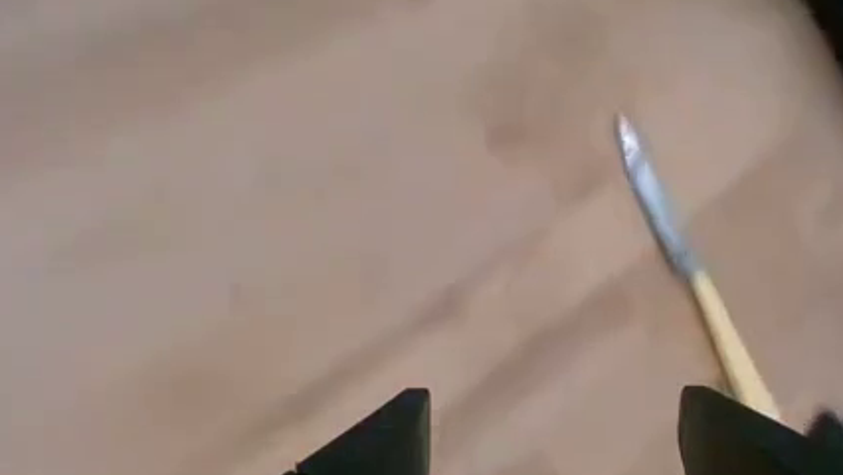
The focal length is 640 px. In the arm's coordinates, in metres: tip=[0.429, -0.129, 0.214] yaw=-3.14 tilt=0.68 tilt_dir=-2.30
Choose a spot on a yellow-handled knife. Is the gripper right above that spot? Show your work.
Yellow-handled knife: at (685, 250)
Where the gripper would land: (299, 397)
Gap right in the picture ≈ 0.237 m
Gap up in the picture ≈ 0.091 m
Picture right, in the arm's axes = (cos(yaw), sin(yaw)) = (cos(-3.14), sin(-3.14)) = (-1.000, -0.002)
Picture up, in the arm's axes = (-sin(yaw), cos(yaw)) = (0.002, -1.000)
Move = gap right × picture right + gap up × picture up = 0.237 × (-1.000, -0.002) + 0.091 × (0.002, -1.000) = (-0.237, -0.091) m
Goal = tip + move = (0.429, -0.129) + (-0.237, -0.091) = (0.192, -0.220) m
Distance to move = √((-0.237)² + (-0.091)²) = 0.254 m
Lined up (within 0.02 m)? 0.254 ≥ 0.02, so no
